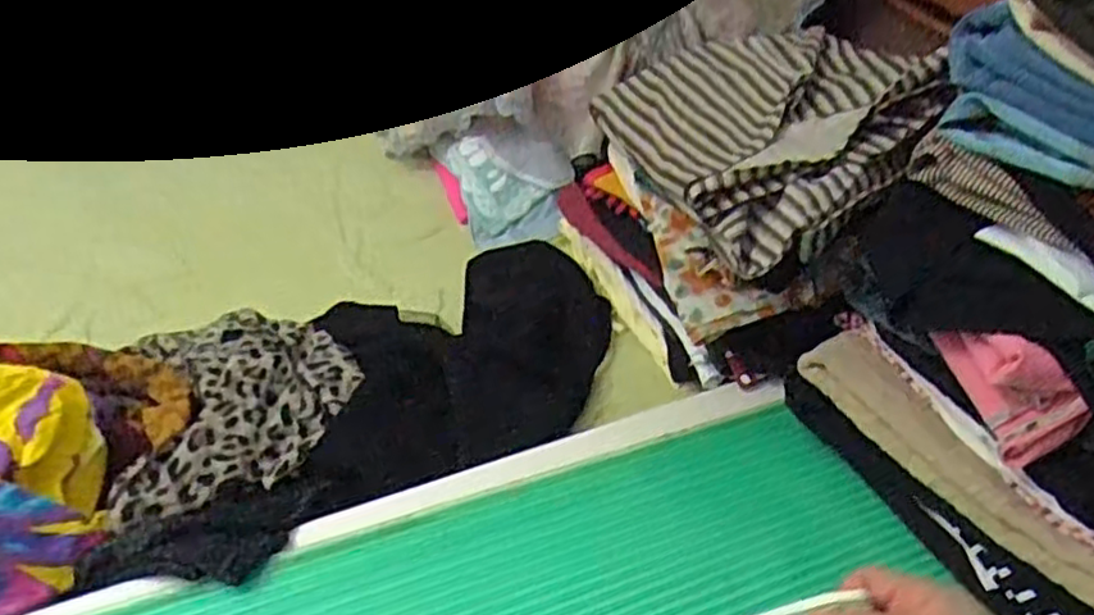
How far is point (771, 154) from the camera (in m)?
0.646
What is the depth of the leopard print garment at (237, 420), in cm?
68.6
